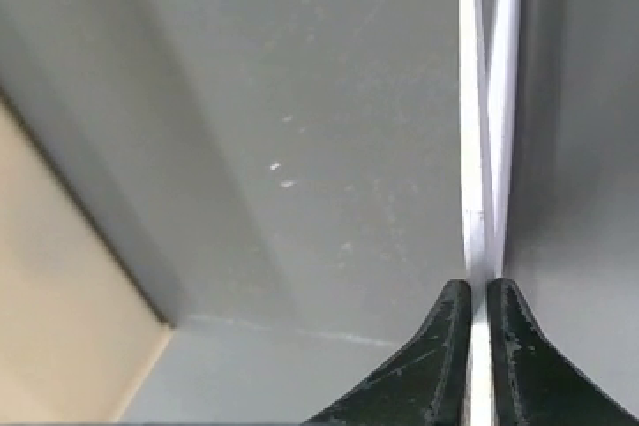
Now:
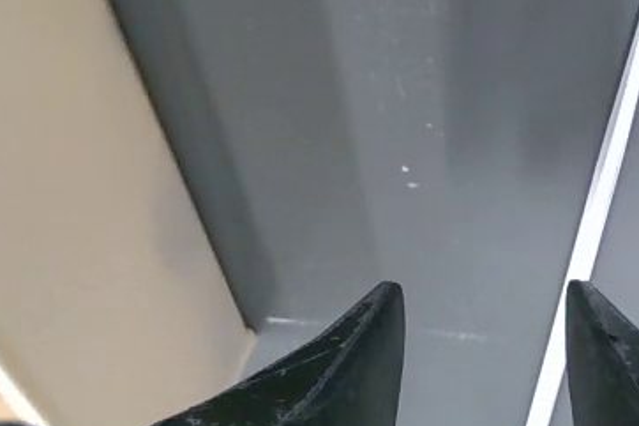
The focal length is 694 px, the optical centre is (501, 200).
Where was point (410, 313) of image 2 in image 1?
[317, 317]
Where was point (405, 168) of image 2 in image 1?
[274, 166]
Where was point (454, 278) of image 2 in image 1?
[357, 283]
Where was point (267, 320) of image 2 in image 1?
[181, 316]
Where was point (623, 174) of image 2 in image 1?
[519, 175]
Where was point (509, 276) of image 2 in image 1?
[414, 284]
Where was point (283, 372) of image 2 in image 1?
on the gripper
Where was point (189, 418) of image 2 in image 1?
on the gripper
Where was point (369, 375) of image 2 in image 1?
on the gripper
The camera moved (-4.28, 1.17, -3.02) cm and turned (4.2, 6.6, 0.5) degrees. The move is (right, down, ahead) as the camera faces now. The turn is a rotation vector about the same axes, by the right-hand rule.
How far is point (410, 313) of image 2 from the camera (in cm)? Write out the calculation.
Same point in image 1: (317, 317)
Lens distortion: small
With the camera's turn undone = (317, 317) rotated by (-4.2, -6.6, -0.5) degrees = (226, 378)
Shift in x = 226 - 410 = -184 px
Pixels from centre = 226 - 501 = -275 px
Depth = (focal length · move right - pixels from centre · move ahead) / shift = (694 · (-4.28) - (-275) · (-3.02)) / (-184) = (-2970.32 - 830.5) / (-184) = -3800.82 / (-184) = 20.7 cm
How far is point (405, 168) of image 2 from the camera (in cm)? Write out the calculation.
Same point in image 1: (274, 166)
Lens distortion: small
With the camera's turn undone = (274, 166) rotated by (-4.2, -6.6, -0.5) degrees = (182, 219)
Shift in x = 182 - 405 = -223 px
Pixels from centre = 182 - 501 = -319 px
Depth = (focal length · move right - pixels from centre · move ahead) / shift = (694 · (-4.28) - (-319) · (-3.02)) / (-223) = (-2970.32 - 963.38) / (-223) = -3933.7 / (-223) = 17.6 cm
